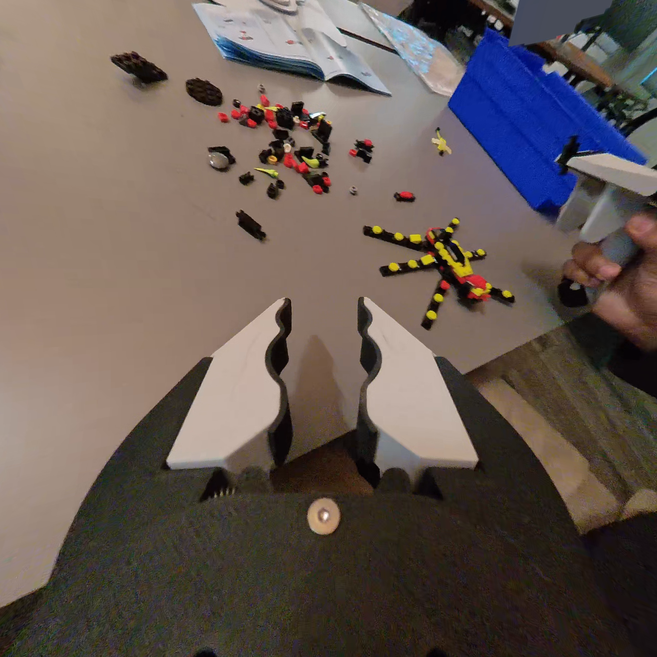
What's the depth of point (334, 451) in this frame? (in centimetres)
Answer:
16.6 cm.
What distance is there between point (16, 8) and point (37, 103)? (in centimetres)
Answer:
That's roughly 11.4 cm.
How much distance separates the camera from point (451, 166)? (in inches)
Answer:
Approximately 15.9 in.
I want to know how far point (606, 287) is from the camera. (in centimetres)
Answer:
It's about 28.3 cm away.
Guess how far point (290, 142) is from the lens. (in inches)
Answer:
Roughly 10.7 in from the viewpoint.
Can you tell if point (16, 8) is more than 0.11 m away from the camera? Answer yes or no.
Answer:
Yes
